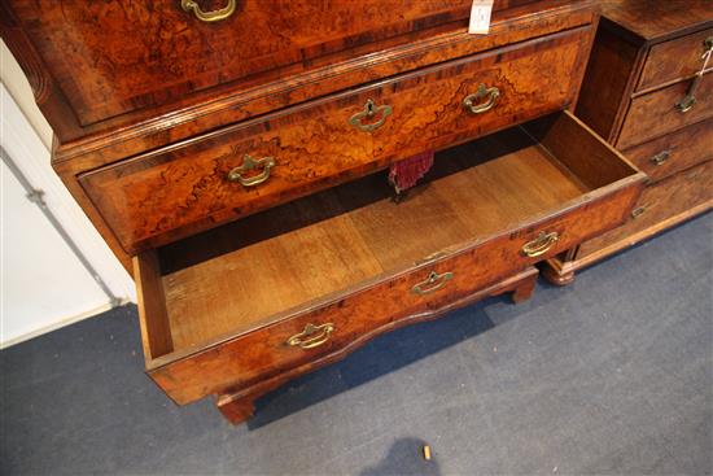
1. Between the two, the brass pull ring at (252, 166) and the figured walnut drawer front at (332, 142), which is the larger?
The figured walnut drawer front.
2. how long is the open drawer
103.7 centimetres.
3. What's farther from the viewpoint: the open drawer or the brass pull ring at (252, 166)?
The open drawer.
4. In the actual world, the brass pull ring at (252, 166) is how far from the figured walnut drawer front at (332, 142)?
14.8 centimetres.
